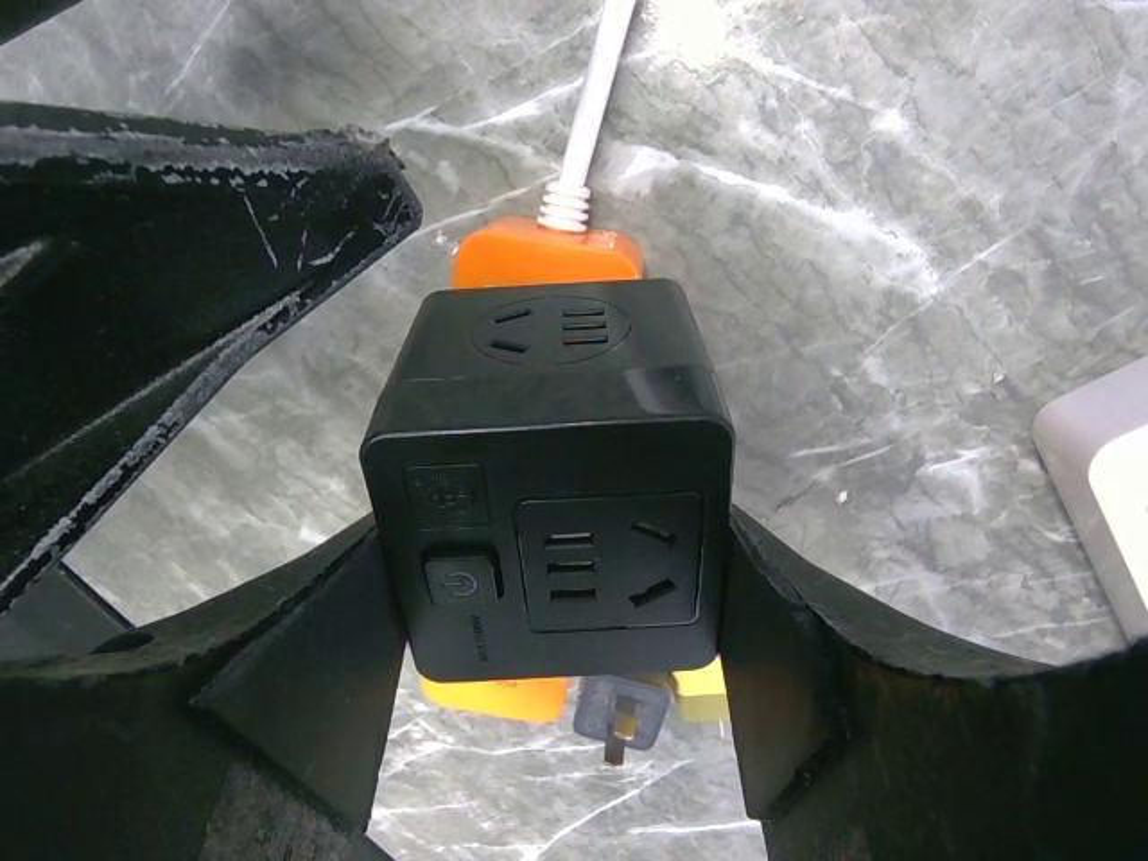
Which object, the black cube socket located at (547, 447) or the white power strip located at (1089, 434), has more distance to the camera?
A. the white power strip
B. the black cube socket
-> A. the white power strip
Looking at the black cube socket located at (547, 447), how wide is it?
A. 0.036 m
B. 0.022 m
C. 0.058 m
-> C. 0.058 m
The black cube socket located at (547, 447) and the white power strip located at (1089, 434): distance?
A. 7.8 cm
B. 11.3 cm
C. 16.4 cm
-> C. 16.4 cm
